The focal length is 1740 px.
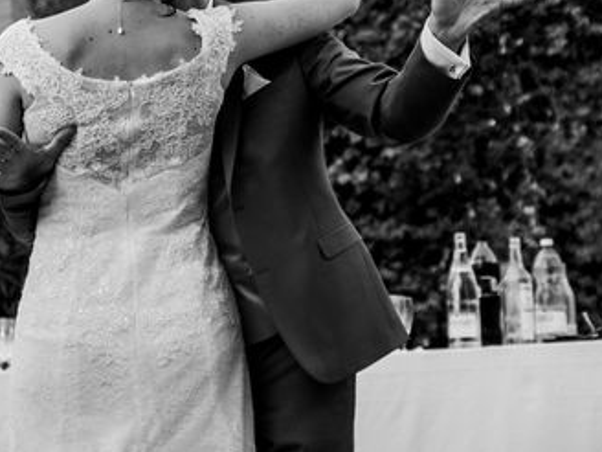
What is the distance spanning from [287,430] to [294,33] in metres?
0.75

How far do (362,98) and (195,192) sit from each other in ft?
1.16

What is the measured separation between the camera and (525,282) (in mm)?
4976

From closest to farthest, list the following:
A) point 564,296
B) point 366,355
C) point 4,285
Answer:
1. point 366,355
2. point 564,296
3. point 4,285

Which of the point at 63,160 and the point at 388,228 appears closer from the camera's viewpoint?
the point at 63,160

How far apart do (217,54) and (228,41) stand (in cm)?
4

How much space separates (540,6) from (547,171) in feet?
3.16

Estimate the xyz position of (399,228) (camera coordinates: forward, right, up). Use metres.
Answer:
(10.20, 0.57, -0.02)

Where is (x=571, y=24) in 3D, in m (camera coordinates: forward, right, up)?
(10.15, 1.57, 1.17)

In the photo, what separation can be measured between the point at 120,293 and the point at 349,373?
0.44 meters

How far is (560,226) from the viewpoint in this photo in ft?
33.0

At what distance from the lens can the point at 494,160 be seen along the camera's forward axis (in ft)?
33.4

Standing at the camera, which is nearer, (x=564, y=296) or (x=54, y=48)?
(x=54, y=48)

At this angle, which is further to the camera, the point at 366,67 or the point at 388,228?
the point at 388,228

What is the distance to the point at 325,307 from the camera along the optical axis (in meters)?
3.18

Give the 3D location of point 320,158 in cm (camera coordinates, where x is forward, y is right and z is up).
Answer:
(334, 4, 13)

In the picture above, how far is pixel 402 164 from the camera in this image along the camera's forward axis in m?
10.2

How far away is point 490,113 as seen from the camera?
10.2 meters

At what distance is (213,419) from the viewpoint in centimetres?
315

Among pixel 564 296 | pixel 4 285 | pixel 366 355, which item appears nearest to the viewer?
pixel 366 355

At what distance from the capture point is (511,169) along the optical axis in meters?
10.2

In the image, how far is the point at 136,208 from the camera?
10.5 ft

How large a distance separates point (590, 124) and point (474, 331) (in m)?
5.54
